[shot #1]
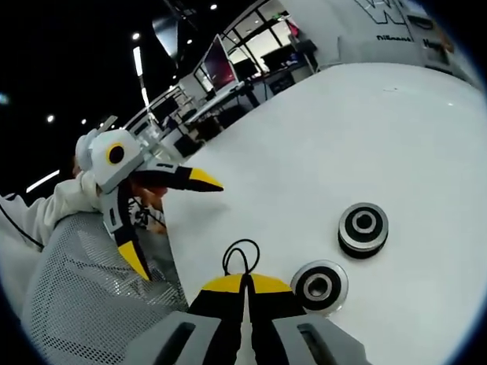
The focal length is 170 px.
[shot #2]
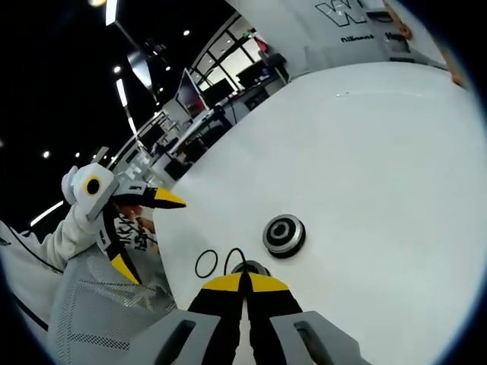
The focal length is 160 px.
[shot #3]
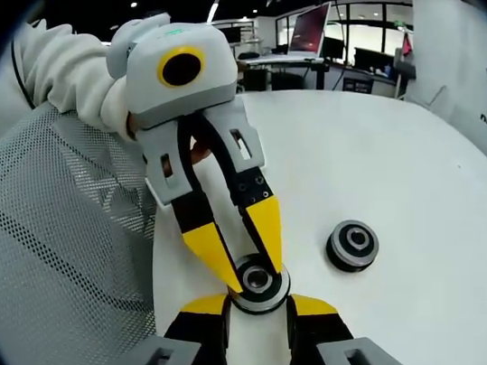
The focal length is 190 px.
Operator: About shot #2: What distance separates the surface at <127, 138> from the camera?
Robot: Depth: 3.845 m.
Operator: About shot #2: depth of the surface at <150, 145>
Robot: Roughly 2.871 m from the viewpoint.
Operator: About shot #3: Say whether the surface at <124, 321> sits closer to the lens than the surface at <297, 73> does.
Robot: yes
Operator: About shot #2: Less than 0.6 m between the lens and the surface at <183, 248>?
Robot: yes
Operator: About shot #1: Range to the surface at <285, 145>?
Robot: Its depth is about 0.276 m.
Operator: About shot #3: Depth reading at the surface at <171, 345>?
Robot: The camera is 0.048 m from the surface at <171, 345>.
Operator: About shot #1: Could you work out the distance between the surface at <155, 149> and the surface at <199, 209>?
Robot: Around 4.946 m, point to point.
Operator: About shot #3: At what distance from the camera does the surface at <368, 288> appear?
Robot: 0.108 m.
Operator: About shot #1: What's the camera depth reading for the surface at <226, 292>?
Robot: It's roughly 0.072 m from the lens.
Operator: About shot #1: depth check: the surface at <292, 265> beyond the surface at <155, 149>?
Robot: no
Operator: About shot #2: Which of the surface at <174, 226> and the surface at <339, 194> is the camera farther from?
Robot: That would be the surface at <174, 226>.
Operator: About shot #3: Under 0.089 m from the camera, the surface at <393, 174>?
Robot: no
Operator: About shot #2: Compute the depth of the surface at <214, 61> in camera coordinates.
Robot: Its depth is about 2.919 m.
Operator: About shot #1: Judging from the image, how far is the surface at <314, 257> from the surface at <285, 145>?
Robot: 0.202 m
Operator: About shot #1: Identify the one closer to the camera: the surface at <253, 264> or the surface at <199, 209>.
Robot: The closer one is the surface at <253, 264>.
